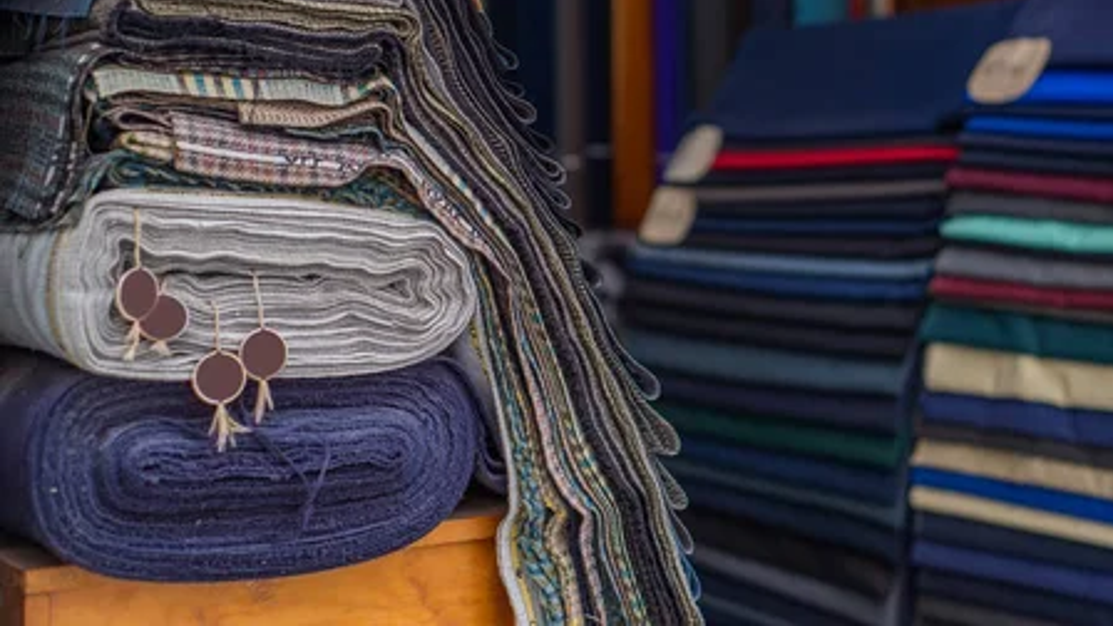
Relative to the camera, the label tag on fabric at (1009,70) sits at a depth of 6.4 ft.
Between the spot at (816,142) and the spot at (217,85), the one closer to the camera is the spot at (217,85).
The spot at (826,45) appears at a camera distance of 7.3 ft.
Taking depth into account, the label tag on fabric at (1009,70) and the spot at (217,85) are 2.5 ft apart.
